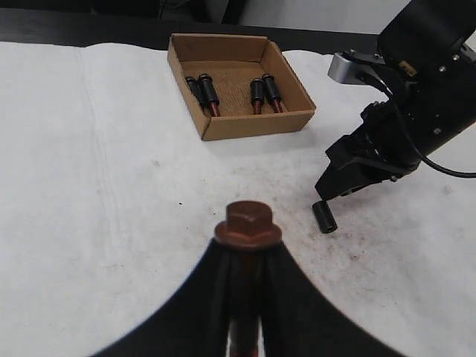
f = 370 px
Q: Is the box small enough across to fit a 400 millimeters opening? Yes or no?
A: yes
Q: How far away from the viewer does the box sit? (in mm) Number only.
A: 443
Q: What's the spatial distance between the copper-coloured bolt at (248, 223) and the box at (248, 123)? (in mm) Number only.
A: 346
